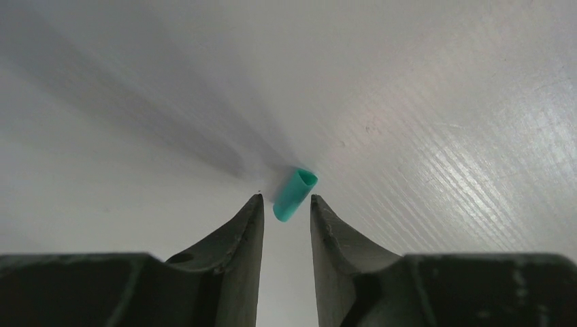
The photo places the surface at (384, 195) at a depth of 16.6 cm.
The surface at (190, 44) is at a depth of 11.9 cm.
The estimated depth of the surface at (237, 230) from the camera is 9.5 cm.
Measured point to point, the surface at (93, 95) and the surface at (396, 75) are 13.7 cm apart.
The surface at (384, 195) and the surface at (538, 307) sit about 13.8 cm from each other.
Relative to the camera, the surface at (93, 95) sits at a depth of 13.3 cm.
The difference in camera distance, the surface at (396, 75) minus the surface at (538, 307), is 9.4 cm.
